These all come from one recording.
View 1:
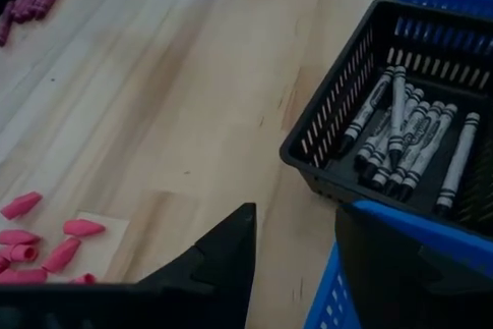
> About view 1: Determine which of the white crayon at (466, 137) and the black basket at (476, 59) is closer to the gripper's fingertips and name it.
white crayon
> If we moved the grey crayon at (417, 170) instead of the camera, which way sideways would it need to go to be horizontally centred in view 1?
left
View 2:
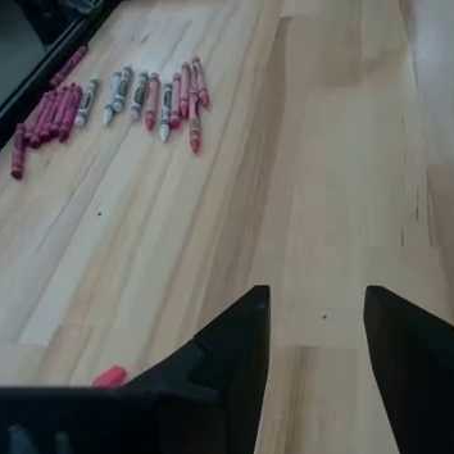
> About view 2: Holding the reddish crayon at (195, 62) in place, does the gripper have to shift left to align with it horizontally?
Yes.
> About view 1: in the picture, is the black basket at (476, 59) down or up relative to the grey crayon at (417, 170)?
up
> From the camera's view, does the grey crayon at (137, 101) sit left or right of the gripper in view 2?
left
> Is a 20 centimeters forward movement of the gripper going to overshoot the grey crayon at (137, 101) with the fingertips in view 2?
No.
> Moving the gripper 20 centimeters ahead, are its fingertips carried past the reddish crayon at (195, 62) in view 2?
No.
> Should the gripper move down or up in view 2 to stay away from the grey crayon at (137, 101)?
down
